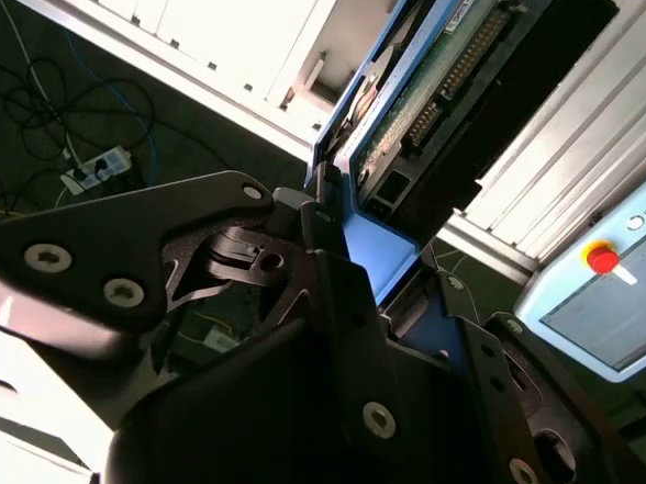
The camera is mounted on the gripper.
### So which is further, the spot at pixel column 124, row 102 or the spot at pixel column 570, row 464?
spot at pixel column 124, row 102

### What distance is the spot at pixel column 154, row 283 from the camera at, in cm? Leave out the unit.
7.4

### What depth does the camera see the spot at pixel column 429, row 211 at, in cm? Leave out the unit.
12.9

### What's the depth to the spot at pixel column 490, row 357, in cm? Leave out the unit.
9.8

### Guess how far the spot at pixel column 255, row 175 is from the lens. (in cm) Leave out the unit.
136.6

